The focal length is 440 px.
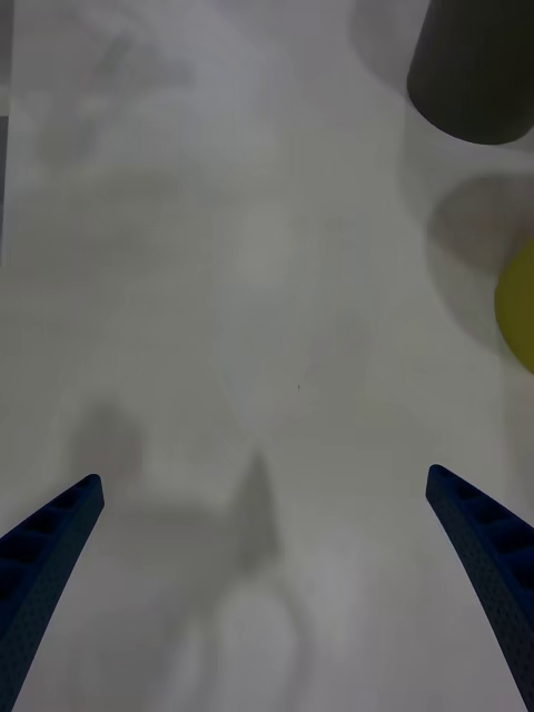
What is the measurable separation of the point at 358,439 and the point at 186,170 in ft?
0.928

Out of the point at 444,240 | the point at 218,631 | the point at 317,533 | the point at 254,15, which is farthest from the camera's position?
the point at 254,15

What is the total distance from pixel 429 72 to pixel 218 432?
415 mm

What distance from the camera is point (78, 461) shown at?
0.294 m

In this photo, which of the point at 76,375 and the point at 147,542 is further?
the point at 76,375

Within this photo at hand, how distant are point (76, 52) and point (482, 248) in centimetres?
44.5

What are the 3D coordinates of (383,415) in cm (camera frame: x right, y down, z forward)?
(9.5, 4.4, 34.5)

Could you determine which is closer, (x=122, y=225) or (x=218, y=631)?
(x=218, y=631)

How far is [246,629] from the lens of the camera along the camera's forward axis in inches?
10.88

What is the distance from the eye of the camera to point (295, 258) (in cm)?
38.6

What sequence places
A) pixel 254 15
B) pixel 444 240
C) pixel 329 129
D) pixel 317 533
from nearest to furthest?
1. pixel 317 533
2. pixel 444 240
3. pixel 329 129
4. pixel 254 15

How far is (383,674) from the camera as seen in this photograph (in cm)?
28.2

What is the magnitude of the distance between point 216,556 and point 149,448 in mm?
85

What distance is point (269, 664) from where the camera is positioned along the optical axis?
272 millimetres

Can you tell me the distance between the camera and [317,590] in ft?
0.961

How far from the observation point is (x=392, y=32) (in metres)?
0.520

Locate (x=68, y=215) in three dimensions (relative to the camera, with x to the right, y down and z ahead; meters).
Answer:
(-0.162, -0.120, 0.362)

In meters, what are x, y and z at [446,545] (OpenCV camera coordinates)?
(0.134, 0.136, 0.316)

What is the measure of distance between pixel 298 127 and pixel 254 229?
141 mm

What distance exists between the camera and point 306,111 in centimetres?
45.6

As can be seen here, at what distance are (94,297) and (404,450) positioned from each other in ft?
0.879

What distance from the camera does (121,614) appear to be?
266mm

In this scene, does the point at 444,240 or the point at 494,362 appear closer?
the point at 494,362
